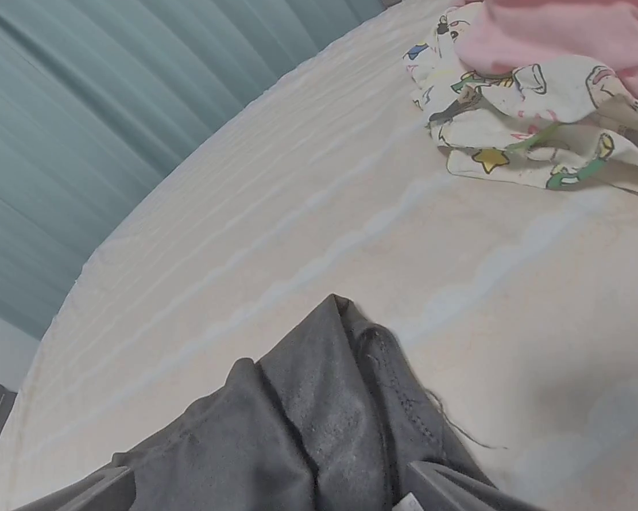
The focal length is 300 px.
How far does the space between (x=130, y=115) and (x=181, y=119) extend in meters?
0.23

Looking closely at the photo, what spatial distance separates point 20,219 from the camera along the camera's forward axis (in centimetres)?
118.4

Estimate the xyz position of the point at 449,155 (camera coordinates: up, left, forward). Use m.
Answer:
(0.065, -0.083, 0.187)

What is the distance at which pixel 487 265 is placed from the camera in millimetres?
127

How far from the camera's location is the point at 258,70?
1.20 metres

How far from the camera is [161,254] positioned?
407 millimetres

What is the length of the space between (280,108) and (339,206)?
0.45 m

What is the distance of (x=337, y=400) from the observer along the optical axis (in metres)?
0.11

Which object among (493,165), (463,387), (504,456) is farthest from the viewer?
(493,165)

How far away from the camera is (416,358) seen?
0.387 ft

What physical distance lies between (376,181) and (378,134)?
0.234 feet

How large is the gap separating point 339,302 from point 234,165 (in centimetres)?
40.9

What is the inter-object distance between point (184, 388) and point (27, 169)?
172.4 centimetres

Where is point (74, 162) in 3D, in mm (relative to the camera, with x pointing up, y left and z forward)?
(520, 1149, 1155)

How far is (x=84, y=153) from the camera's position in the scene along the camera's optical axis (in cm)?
114.8

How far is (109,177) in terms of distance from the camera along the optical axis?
4.106 ft

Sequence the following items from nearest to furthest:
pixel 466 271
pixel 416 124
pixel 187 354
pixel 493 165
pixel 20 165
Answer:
1. pixel 466 271
2. pixel 493 165
3. pixel 187 354
4. pixel 416 124
5. pixel 20 165

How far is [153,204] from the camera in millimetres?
782

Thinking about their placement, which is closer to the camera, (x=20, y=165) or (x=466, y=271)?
(x=466, y=271)

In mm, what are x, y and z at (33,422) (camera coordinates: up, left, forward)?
(-275, 505, 317)

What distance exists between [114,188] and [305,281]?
1.53 meters

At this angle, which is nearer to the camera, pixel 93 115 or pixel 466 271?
pixel 466 271

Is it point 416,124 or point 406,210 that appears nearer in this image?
point 406,210
